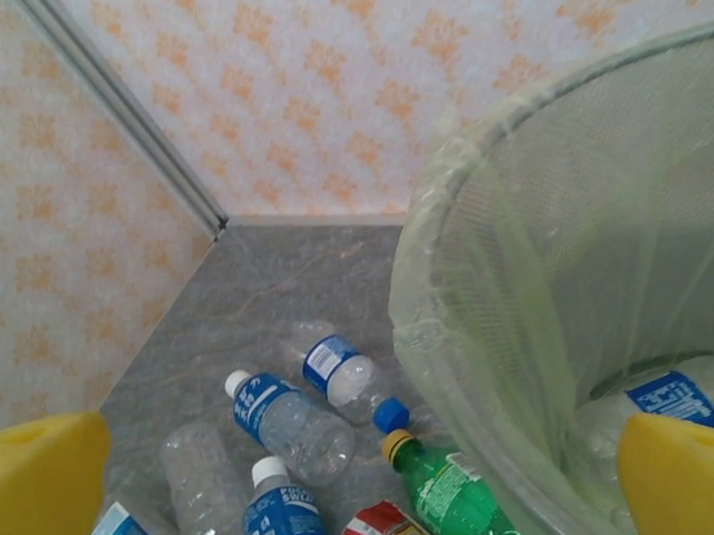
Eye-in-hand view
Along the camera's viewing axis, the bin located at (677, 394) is 0.351 m out.
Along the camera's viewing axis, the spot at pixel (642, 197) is 0.298 m out.
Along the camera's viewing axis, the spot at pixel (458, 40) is 0.491 m out.
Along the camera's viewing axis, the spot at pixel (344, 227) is 0.726 m out.
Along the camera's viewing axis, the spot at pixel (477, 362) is 0.178 m out.
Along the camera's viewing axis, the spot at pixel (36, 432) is 0.083 m out.
